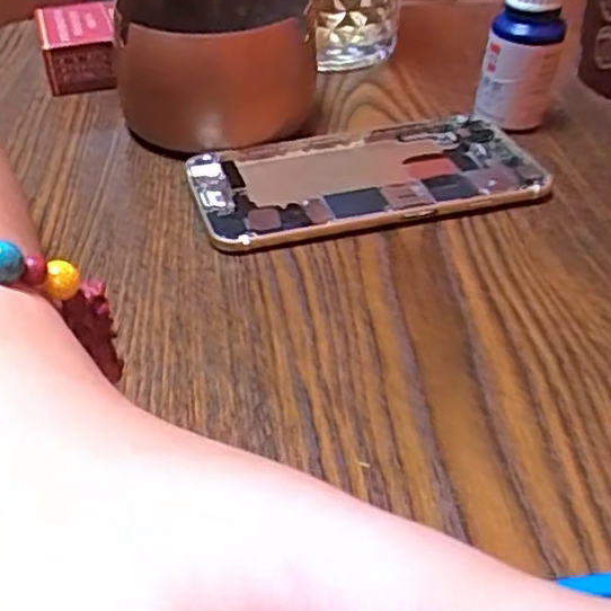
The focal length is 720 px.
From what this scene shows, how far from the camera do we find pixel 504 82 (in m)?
0.327

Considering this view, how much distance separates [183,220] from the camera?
0.914 ft

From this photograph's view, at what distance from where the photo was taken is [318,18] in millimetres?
381

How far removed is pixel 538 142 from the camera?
330 mm

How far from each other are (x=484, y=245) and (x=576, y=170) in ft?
0.223

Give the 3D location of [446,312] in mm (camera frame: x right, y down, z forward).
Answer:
(46, 3, 240)

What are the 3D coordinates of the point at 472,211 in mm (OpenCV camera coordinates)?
(63, -35, 283)

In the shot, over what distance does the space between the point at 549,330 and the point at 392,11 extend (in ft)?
0.742

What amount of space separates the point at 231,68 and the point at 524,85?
0.125 meters

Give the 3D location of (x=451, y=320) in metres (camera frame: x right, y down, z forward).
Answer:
(0.047, 0.005, 0.237)

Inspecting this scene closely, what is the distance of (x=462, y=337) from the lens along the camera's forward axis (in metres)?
0.231

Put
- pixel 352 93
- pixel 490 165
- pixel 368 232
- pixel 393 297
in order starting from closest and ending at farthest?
pixel 393 297, pixel 368 232, pixel 490 165, pixel 352 93

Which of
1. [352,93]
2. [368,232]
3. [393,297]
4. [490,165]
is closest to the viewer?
[393,297]

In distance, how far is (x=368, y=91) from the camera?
37.0 cm

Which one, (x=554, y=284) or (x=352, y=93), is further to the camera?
(x=352, y=93)

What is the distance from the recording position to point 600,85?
14.56 inches

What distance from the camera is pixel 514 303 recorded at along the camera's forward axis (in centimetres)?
24.2

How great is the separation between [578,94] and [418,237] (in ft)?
0.526

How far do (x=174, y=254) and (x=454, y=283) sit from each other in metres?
0.099

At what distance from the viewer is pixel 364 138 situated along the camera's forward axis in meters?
0.323

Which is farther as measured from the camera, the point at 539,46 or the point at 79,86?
the point at 79,86

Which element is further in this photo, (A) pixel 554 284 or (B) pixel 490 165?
(B) pixel 490 165

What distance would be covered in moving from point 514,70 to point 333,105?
8.4 cm
